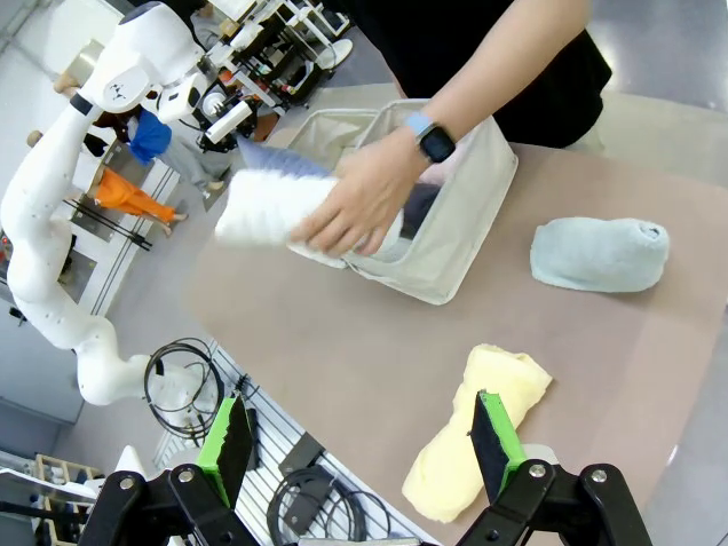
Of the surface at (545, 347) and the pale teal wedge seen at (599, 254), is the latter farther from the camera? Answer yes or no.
No.
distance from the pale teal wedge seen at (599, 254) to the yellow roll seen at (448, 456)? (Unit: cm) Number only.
28.0
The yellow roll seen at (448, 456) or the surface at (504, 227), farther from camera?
surface at (504, 227)
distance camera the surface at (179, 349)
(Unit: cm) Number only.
100.3
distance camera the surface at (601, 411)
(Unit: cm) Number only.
42.0
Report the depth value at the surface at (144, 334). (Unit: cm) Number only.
316.1
